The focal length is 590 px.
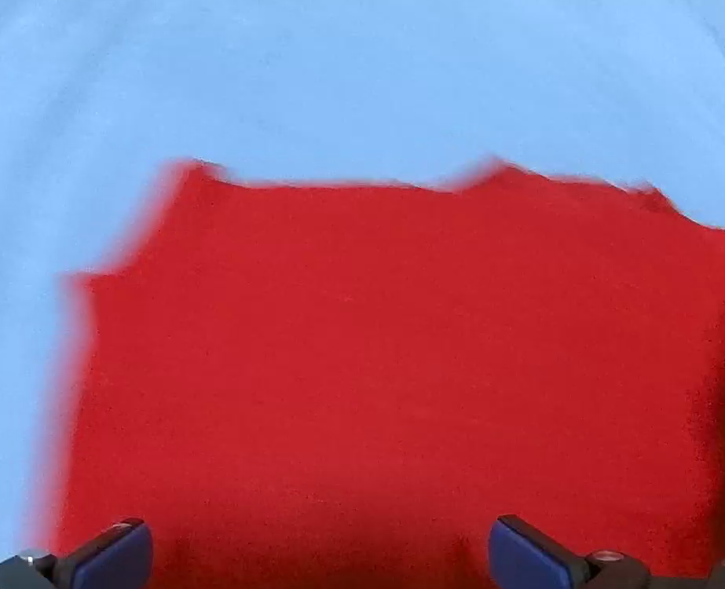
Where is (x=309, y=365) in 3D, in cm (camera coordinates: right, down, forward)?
(-2.0, 2.6, 21.6)

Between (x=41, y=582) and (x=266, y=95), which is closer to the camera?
(x=41, y=582)

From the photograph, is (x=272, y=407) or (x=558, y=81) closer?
(x=272, y=407)

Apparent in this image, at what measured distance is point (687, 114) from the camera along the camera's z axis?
0.360 meters

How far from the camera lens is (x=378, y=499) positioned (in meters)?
0.190

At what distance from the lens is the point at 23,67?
1.079 feet

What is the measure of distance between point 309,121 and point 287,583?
0.233 meters

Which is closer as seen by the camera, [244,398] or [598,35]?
[244,398]

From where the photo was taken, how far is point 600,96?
0.354 m

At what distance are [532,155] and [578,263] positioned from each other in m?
0.081

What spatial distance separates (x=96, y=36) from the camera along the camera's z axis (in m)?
0.350

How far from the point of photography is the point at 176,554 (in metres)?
0.174

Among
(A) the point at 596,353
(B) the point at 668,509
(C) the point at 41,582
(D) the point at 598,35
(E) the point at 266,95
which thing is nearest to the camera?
(C) the point at 41,582

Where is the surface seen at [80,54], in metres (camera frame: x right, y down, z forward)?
(-0.183, -0.169, 0.337)

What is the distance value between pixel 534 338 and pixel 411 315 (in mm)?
52

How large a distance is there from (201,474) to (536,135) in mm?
257

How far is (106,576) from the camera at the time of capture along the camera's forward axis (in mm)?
101

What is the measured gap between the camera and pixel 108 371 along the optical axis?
210 millimetres

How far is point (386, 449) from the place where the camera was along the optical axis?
7.86 inches

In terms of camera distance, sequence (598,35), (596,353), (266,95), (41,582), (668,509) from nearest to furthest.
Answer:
(41,582) < (668,509) < (596,353) < (266,95) < (598,35)

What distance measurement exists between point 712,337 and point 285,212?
21.1cm

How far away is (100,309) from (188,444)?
74 mm

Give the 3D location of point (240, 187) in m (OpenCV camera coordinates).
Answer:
(-0.057, -0.052, 0.271)
